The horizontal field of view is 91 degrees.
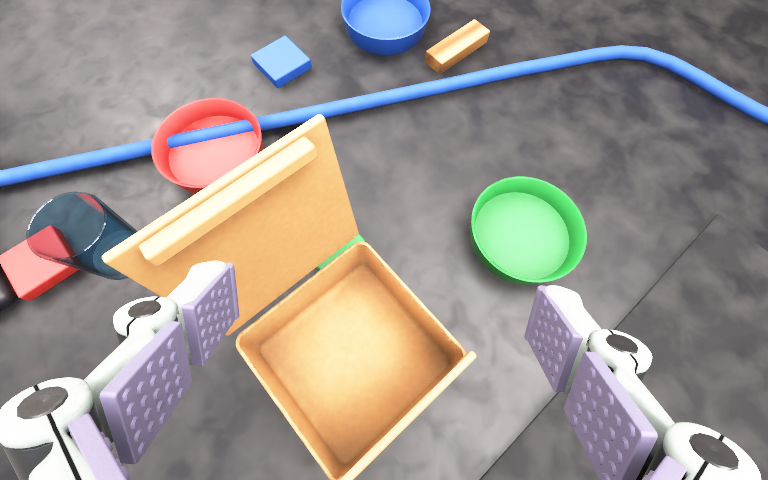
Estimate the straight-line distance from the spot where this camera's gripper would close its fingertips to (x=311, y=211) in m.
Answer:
0.135

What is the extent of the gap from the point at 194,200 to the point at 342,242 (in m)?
0.138

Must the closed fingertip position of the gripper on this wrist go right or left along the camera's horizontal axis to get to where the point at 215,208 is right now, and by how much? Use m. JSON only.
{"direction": "left", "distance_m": 0.084}

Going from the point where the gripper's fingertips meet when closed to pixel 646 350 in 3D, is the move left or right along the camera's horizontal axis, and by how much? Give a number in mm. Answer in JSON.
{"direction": "right", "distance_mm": 71}

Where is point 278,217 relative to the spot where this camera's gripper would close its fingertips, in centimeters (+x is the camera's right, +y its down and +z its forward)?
(-6.6, -3.6, 10.0)

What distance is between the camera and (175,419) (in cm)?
32.1

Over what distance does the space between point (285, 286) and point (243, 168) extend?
4.89 inches

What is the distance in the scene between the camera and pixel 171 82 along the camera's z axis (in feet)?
1.485

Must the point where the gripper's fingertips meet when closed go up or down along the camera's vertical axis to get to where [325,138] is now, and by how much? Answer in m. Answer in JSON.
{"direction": "up", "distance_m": 0.080}

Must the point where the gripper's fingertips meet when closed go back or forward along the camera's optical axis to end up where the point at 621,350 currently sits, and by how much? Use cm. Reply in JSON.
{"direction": "back", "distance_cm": 3.7}

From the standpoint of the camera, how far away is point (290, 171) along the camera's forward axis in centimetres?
20.5

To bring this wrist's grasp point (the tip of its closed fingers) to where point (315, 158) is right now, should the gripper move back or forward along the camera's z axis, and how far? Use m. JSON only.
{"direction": "forward", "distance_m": 0.073}

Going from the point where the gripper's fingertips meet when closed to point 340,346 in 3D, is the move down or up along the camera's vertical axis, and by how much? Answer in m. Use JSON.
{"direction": "down", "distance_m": 0.074}

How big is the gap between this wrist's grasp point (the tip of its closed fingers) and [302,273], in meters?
0.175

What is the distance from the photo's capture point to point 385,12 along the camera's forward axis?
0.492 meters

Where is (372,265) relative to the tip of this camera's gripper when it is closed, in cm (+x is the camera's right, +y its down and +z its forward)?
(-1.0, 0.2, 21.0)

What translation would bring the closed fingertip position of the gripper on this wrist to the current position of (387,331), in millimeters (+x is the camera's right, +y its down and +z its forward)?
(3, 62, 211)

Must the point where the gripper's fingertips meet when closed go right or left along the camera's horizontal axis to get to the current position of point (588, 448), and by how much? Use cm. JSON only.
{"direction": "right", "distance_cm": 5.2}

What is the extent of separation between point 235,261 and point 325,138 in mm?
95

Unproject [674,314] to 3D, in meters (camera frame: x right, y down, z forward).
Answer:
(0.274, 0.070, 0.360)
